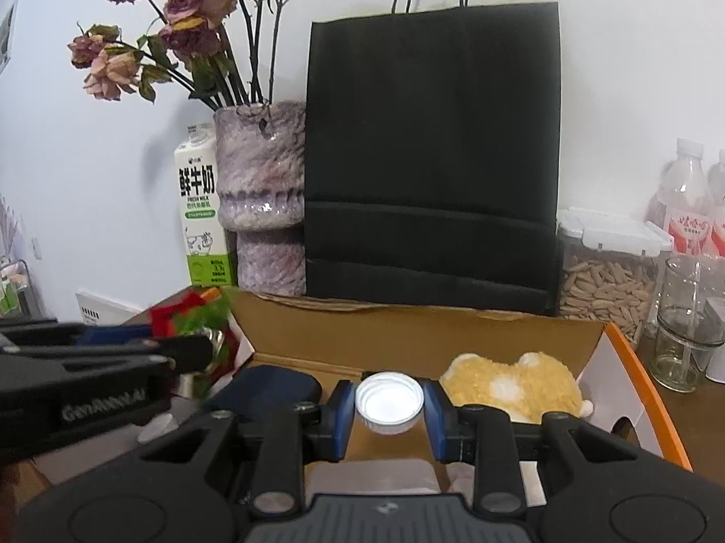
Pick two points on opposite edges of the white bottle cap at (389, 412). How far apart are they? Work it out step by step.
True span ≈ 2.3 cm
Endpoints: (389, 371), (389, 435)
Apparent span = 435 - 371 = 64 px
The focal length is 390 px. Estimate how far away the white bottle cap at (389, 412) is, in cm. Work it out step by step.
Depth = focal length · true span / apparent span = 390 · 2.3 / 64 = 14.0 cm
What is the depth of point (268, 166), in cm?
39.6
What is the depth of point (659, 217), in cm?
33.9
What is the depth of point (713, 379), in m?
0.283
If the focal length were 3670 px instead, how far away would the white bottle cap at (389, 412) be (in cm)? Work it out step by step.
Depth = focal length · true span / apparent span = 3670 · 2.3 / 64 = 131.9 cm
